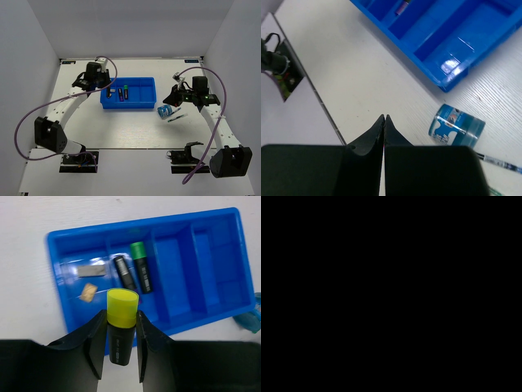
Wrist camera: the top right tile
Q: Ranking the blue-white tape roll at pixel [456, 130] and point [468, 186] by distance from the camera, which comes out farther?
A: That would be the blue-white tape roll at pixel [456, 130].
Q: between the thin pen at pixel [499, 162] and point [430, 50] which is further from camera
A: That would be point [430, 50].
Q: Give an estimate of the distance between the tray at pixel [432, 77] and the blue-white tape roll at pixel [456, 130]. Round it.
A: About 9 centimetres apart.
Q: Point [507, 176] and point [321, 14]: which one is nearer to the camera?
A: Point [507, 176] is nearer.
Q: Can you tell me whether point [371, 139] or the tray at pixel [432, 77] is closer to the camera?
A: I'd say point [371, 139].
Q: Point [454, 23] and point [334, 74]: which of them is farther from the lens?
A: Point [334, 74].
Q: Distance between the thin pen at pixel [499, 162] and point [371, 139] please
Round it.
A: About 27 centimetres apart.
